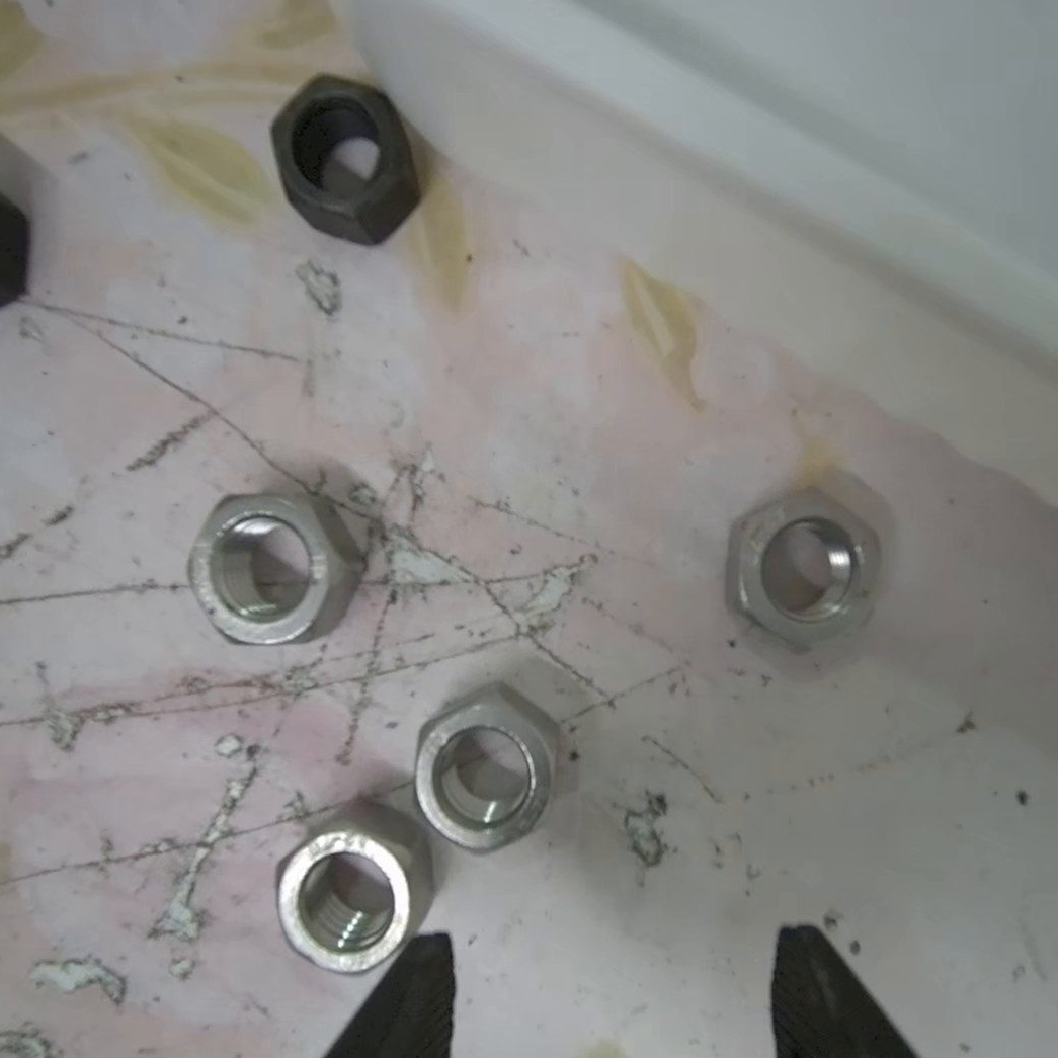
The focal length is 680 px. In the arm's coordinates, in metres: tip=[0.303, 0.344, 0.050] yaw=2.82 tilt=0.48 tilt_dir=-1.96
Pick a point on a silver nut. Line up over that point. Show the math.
Silver nut: pixel (256, 607)
Spot straight below the gripper: (606, 877)
Offset right in the image ≈ -0.062 m
Offset up in the image ≈ 0.047 m
Image right, in the arm's axes = (cos(yaw), sin(yaw)) = (cos(2.82), sin(2.82)) = (-0.949, 0.316)
Image up, in the arm's axes = (-sin(yaw), cos(yaw)) = (-0.316, -0.949)
Move = offset right × image right + offset up × image up = -0.062 × (-0.949, 0.316) + 0.047 × (-0.316, -0.949) = (0.044, -0.064) m
Goal = tip + move = (0.303, 0.344) + (0.044, -0.064) = (0.347, 0.280) m
Distance to move = √(0.044² + (-0.064)²) = 0.078 m
Lined up before moving (within 0.02 m)? 0.078 ≥ 0.02, so no
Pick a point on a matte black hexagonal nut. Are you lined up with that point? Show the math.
Matte black hexagonal nut: pixel (350, 207)
Spot straight below the gripper: (606, 877)
Offset right in the image ≈ -0.044 m
Offset up in the image ≈ 0.109 m
Image right, in the arm's axes = (cos(yaw), sin(yaw)) = (cos(2.82), sin(2.82)) = (-0.949, 0.316)
Image up, in the arm's axes = (-sin(yaw), cos(yaw)) = (-0.316, -0.949)
Move = offset right × image right + offset up × image up = -0.044 × (-0.949, 0.316) + 0.109 × (-0.316, -0.949) = (0.007, -0.117) m
Goal = tip + move = (0.303, 0.344) + (0.007, -0.117) = (0.310, 0.227) m
Distance to move = √(0.007² + (-0.117)²) = 0.117 m
Lined up (within 0.02 m)? 0.117 ≥ 0.02, so no
